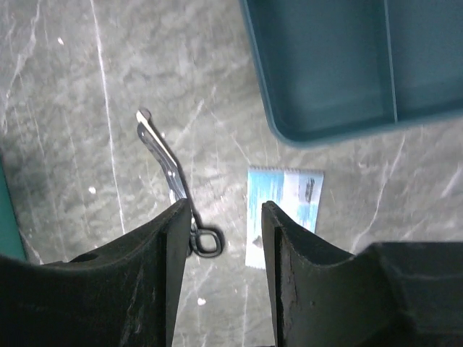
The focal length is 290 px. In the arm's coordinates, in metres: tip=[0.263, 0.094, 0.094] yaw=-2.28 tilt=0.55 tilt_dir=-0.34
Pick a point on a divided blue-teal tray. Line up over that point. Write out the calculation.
Divided blue-teal tray: at (352, 68)
Going straight down, the gripper lands at: (256, 154)
Offset right in the image ≈ 0.064 m
Offset up in the image ≈ 0.065 m
Image right, in the arm's axes = (cos(yaw), sin(yaw)) = (cos(-2.28), sin(-2.28)) = (-0.651, -0.759)
Image up, in the arm's axes = (-sin(yaw), cos(yaw)) = (0.759, -0.651)
Move = offset right × image right + offset up × image up = 0.064 × (-0.651, -0.759) + 0.065 × (0.759, -0.651) = (0.008, -0.091) m
New position = tip + move = (0.263, 0.094) + (0.008, -0.091) = (0.271, 0.003) m
Length of the move = √(0.008² + (-0.091)²) = 0.091 m
Already lined up (within 0.02 m)? 0.091 ≥ 0.02, so no
